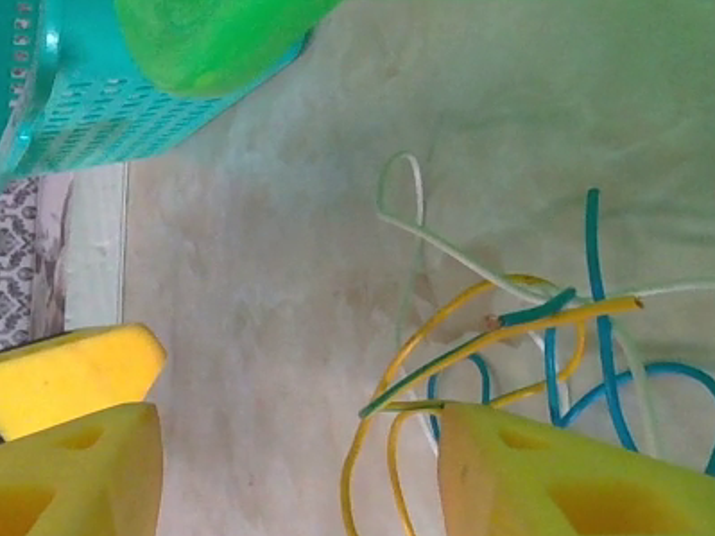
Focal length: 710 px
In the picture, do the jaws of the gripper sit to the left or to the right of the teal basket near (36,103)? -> Right.
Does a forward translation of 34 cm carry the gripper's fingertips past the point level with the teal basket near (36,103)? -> Yes.
